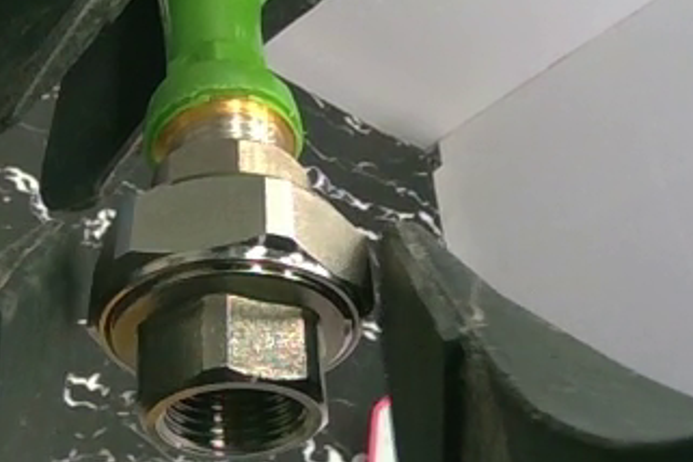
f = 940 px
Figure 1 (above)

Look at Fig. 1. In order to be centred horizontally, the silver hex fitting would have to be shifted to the right.
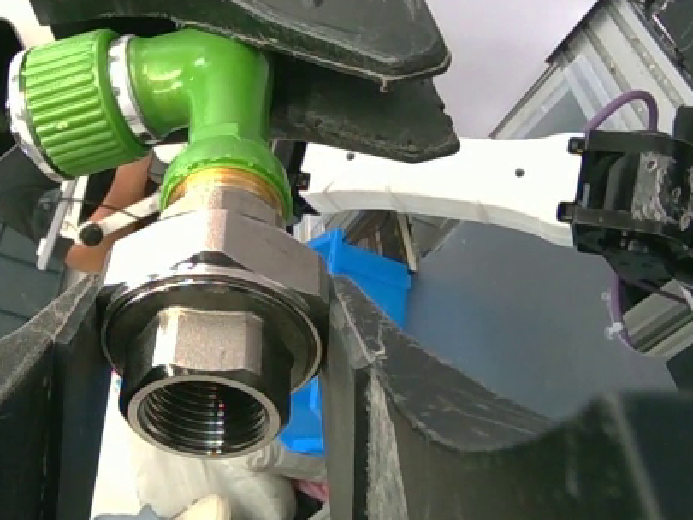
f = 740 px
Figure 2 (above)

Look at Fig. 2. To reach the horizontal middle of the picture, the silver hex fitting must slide right.
